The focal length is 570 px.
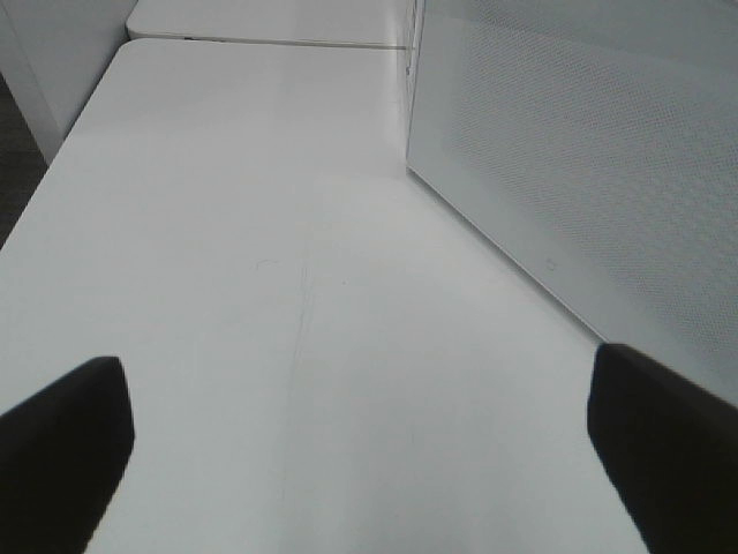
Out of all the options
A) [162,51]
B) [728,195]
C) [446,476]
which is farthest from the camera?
[162,51]

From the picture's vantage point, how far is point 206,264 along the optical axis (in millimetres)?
461

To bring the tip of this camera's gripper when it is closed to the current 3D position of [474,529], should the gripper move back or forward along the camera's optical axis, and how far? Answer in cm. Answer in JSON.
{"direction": "forward", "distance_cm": 21.1}

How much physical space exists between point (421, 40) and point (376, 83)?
20.8 centimetres

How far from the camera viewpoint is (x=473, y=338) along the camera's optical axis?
0.419m

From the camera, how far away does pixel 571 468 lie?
35.7 centimetres

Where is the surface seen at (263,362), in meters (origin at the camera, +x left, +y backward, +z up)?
(0.073, -0.402, -0.078)

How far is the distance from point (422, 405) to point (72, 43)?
49.2 cm

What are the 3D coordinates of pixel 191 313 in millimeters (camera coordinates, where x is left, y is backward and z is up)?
(131, -428, -46)

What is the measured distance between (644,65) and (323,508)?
0.302 metres

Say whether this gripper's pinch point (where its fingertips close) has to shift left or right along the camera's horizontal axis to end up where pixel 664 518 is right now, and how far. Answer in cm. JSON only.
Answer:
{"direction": "right", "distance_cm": 5.1}

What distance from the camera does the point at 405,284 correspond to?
45.2cm

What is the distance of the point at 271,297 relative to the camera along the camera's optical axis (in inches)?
17.33

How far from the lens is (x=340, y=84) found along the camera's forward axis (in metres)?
0.642

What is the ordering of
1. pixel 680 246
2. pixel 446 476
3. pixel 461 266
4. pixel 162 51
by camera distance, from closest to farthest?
pixel 680 246
pixel 446 476
pixel 461 266
pixel 162 51

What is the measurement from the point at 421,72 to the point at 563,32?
0.477 ft

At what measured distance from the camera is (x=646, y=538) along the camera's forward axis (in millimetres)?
104

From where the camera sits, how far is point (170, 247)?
0.472 m

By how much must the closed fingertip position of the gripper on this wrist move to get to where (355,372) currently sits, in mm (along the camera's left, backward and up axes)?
(8, -278, -52)

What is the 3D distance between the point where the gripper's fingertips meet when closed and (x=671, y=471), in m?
0.057

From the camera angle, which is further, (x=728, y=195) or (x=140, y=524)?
(x=140, y=524)

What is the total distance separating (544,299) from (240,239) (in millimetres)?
252

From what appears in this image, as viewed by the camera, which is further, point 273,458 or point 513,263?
point 513,263

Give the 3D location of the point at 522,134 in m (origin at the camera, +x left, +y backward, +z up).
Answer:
(-0.107, -0.391, 0.080)

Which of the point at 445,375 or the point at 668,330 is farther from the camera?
the point at 445,375

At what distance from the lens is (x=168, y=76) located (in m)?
0.643

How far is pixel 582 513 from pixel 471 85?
289mm
